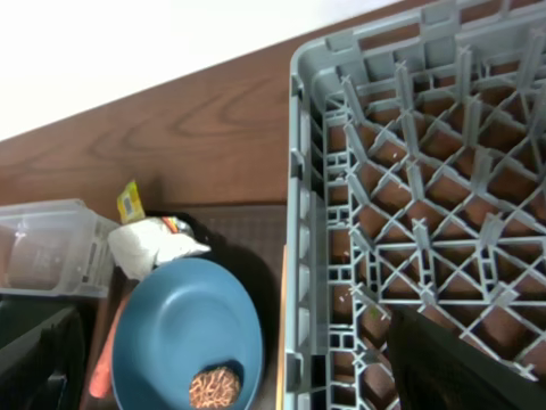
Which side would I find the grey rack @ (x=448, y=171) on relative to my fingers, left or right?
right
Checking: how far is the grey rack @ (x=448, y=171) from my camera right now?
0.372 meters
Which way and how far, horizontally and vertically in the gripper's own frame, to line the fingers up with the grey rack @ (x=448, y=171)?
0.210 meters right and 0.054 meters down
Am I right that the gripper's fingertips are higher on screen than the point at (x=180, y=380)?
yes
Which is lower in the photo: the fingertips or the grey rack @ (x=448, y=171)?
the fingertips
